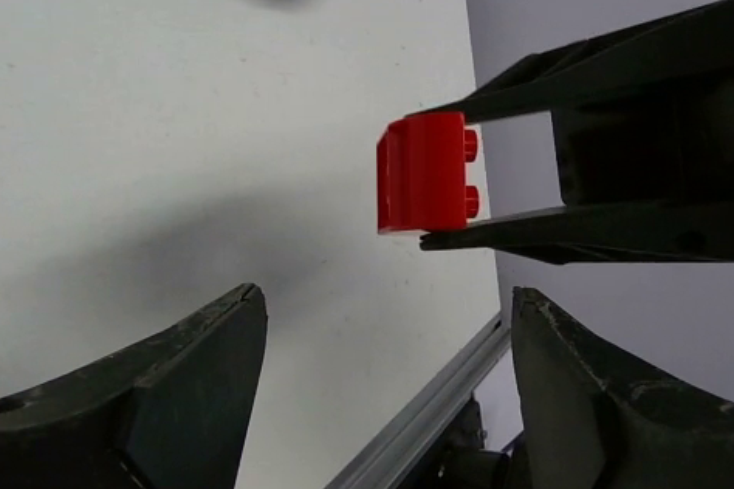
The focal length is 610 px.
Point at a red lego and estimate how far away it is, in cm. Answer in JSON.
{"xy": [425, 149], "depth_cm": 16.9}
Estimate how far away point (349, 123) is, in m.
0.474
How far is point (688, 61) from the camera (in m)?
0.173
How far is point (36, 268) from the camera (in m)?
0.257
